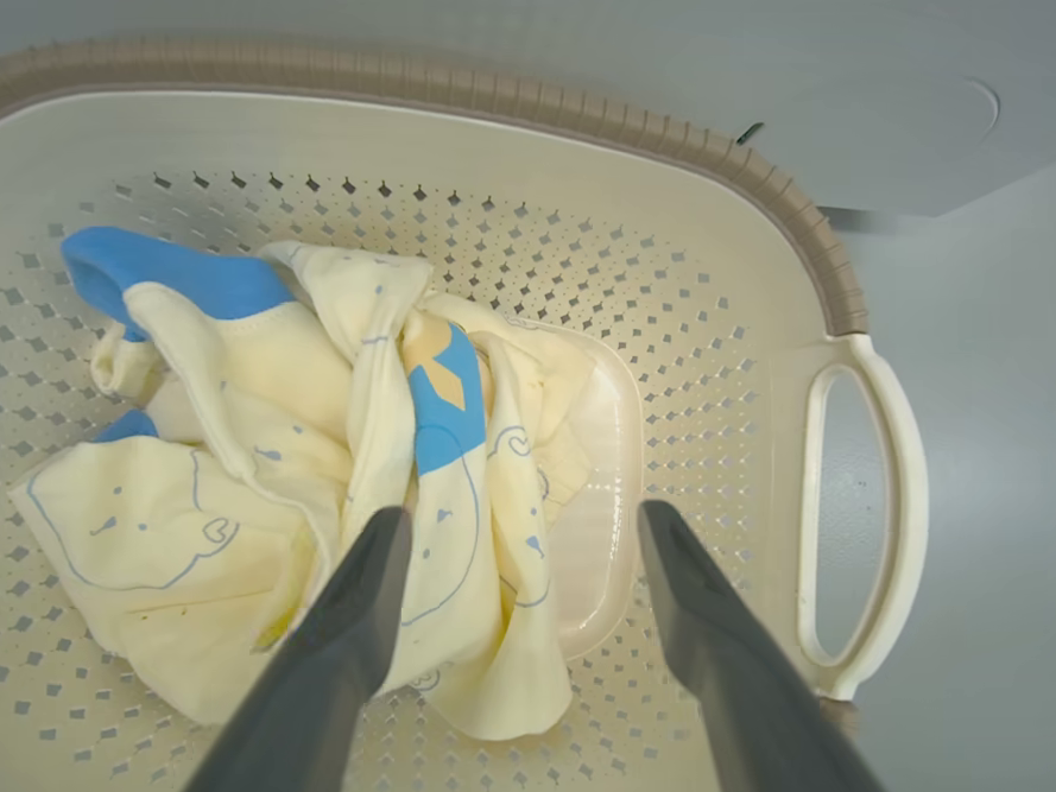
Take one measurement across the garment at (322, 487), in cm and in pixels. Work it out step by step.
True size ≈ 19.5 cm
Endpoints: (39, 467), (561, 504)
Size in the image = √((561 - 39)² + (504 - 467)²) = 523 px
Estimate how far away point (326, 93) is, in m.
0.151
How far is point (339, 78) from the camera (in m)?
0.150
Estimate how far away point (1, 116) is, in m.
0.137
